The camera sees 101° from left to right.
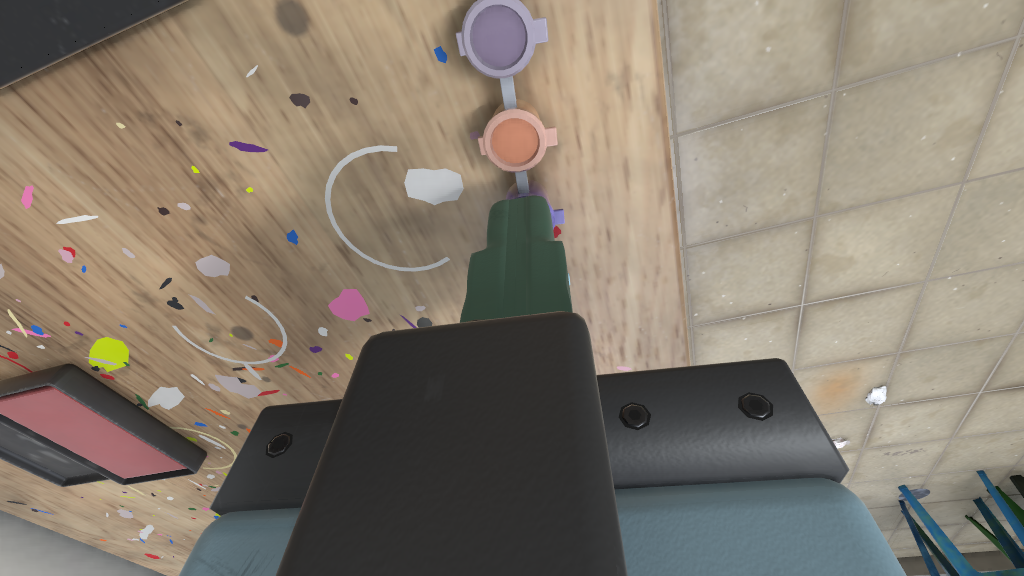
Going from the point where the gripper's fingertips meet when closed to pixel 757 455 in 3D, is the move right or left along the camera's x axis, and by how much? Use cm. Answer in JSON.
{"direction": "right", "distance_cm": 2.9}

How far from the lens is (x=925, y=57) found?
31.45 inches

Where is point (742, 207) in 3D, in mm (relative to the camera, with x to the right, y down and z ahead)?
(544, -190, 1012)

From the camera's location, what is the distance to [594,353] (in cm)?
23.4

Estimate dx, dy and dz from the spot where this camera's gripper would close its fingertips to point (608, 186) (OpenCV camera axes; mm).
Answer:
(34, -19, 13)

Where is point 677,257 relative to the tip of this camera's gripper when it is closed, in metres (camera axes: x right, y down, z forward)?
(0.070, 0.007, 0.035)

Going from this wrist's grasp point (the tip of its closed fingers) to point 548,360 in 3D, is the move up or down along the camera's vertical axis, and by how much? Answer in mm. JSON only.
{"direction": "down", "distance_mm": 29}

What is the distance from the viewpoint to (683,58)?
81.1 cm

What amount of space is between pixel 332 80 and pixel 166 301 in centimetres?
15.5

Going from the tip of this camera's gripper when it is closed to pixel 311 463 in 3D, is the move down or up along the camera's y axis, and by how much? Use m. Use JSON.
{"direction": "down", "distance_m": 0.050}

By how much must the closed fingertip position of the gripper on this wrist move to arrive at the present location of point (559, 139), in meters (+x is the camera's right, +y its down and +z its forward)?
(0.013, -0.034, 0.001)

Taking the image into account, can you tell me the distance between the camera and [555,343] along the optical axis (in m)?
0.05

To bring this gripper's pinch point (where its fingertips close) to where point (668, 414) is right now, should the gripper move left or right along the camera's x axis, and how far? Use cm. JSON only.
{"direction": "right", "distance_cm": 2.0}

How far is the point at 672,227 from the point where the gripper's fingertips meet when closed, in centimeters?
6.8

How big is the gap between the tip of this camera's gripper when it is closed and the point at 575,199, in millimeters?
31

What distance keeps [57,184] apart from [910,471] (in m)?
2.59

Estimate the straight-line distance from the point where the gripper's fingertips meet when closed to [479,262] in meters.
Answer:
0.04

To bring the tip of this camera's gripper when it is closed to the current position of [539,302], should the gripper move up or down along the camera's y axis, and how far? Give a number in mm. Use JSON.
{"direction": "down", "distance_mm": 24}

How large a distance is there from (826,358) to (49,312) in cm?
168.2

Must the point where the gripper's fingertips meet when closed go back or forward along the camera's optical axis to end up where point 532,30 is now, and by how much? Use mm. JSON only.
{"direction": "back", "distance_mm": 38}
